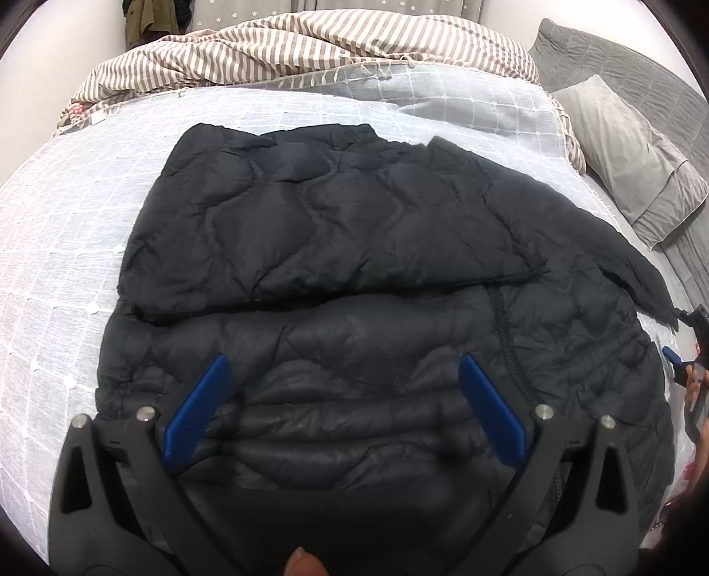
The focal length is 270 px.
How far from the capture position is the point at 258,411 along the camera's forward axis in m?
0.124

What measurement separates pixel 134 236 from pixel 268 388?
0.498 feet

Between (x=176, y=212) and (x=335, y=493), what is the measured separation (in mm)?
202

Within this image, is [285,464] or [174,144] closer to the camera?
[285,464]

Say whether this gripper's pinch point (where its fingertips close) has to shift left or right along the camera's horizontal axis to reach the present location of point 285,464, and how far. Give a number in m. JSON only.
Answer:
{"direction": "left", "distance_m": 0.029}

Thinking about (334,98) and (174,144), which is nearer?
(174,144)

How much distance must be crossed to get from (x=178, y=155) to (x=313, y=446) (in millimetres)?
255

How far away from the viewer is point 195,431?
0.071 metres

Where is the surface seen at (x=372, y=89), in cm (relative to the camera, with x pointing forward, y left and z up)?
(48.9, -6.4, 43.1)

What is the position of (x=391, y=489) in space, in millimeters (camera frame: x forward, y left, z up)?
(103, -23, -100)

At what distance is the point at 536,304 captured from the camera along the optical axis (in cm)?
19.8

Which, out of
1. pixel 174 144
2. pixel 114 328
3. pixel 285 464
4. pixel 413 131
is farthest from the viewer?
pixel 413 131

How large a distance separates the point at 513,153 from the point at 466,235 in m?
0.450

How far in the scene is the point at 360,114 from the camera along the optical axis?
1.455 ft

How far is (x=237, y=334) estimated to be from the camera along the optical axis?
0.141 m

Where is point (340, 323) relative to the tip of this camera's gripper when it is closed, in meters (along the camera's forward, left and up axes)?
(0.024, 0.002, 0.012)

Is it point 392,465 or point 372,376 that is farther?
point 372,376

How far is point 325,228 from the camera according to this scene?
174mm

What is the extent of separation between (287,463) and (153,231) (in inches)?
6.81

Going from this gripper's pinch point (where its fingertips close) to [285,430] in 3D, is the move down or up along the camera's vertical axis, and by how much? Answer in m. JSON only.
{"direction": "down", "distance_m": 0.039}

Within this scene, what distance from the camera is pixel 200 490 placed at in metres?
0.091

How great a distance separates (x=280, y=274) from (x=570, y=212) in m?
0.449

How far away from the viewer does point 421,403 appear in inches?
5.43

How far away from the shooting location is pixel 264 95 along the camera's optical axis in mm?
472

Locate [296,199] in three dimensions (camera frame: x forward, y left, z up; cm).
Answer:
(18.5, 3.4, 6.0)

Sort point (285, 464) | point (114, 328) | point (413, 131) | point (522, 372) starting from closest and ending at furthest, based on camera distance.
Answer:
point (285, 464) < point (114, 328) < point (522, 372) < point (413, 131)

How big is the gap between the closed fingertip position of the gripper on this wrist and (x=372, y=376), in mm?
27
